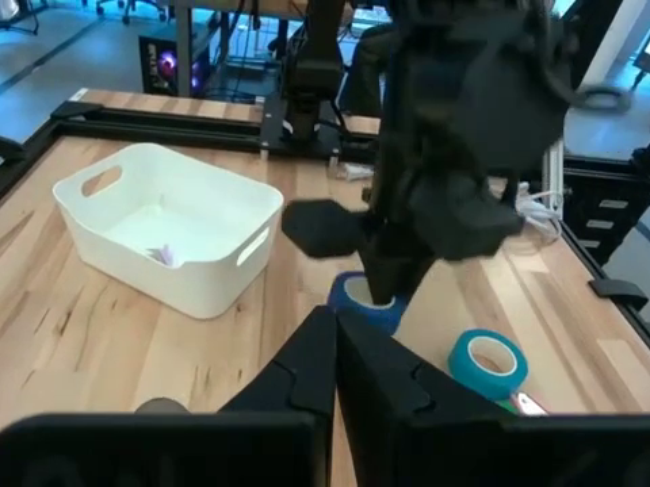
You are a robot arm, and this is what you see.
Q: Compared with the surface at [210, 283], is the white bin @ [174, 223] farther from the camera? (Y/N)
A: Y
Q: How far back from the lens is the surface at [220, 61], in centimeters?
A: about 270.5 centimeters
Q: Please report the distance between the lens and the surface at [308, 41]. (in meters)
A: about 0.562 meters
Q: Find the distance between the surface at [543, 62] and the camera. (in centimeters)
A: about 22.4 centimeters
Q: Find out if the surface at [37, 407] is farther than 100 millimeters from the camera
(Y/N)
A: Y
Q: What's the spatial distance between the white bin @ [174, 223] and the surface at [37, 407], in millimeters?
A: about 245 millimeters
